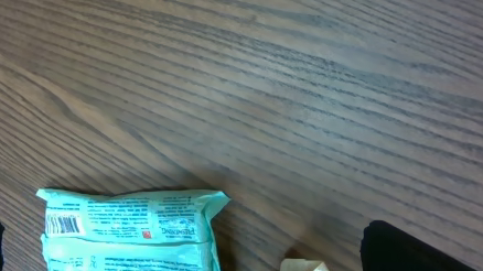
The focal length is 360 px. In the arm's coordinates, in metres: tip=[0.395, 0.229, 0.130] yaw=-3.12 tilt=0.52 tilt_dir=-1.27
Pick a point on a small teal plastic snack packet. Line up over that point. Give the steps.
Small teal plastic snack packet: at (129, 244)
Where the gripper would land: (225, 174)
Offset right in the image ≈ -0.056 m
Offset up in the image ≈ -0.040 m
Image right, in the arm's axes = (cos(yaw), sin(yaw)) = (cos(-3.12), sin(-3.12)) = (-1.000, -0.022)
Image up, in the arm's axes = (-sin(yaw), cos(yaw)) = (0.022, -1.000)
Move = offset right · image right + offset up · image up = -0.056 · (-1.000, -0.022) + (-0.040) · (0.022, -1.000) = (0.055, 0.041) m
Target = tip + move = (0.395, 0.229) + (0.055, 0.041) = (0.450, 0.270) m
Length of the move = √(0.055² + 0.041²) = 0.069 m
Lined up already (within 0.02 m)? 0.069 ≥ 0.02, so no
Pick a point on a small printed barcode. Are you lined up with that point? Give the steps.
Small printed barcode: at (63, 224)
Where the gripper would land: (225, 174)
Offset right in the image ≈ -0.102 m
Offset up in the image ≈ -0.032 m
Image right, in the arm's axes = (cos(yaw), sin(yaw)) = (cos(-3.12), sin(-3.12)) = (-1.000, -0.022)
Image up, in the arm's axes = (-sin(yaw), cos(yaw)) = (0.022, -1.000)
Move = offset right · image right + offset up · image up = -0.102 · (-1.000, -0.022) + (-0.032) · (0.022, -1.000) = (0.101, 0.034) m
Target = tip + move = (0.395, 0.229) + (0.101, 0.034) = (0.496, 0.263) m
Length of the move = √(0.101² + 0.034²) = 0.107 m
Lined up (within 0.02 m)? 0.107 ≥ 0.02, so no
